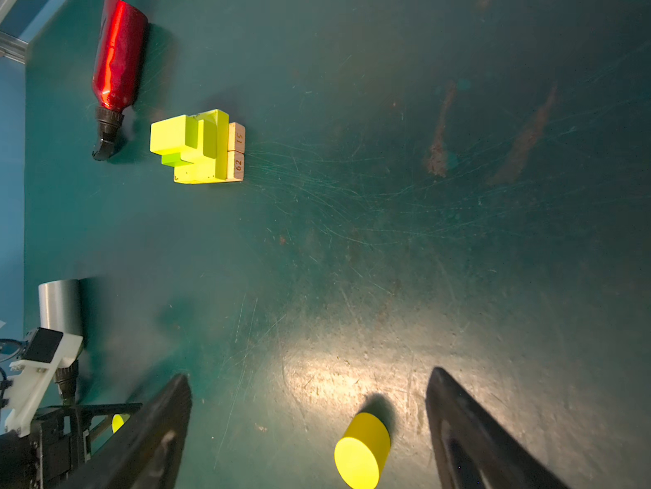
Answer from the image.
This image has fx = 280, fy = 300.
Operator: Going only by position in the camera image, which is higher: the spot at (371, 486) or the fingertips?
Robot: the fingertips
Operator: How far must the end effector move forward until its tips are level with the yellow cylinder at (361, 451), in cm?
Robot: ~3.7 cm
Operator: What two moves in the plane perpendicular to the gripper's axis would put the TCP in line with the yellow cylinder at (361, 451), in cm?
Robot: 4.0 cm to the right, then 11.1 cm down
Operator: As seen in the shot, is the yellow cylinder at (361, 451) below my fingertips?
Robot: yes
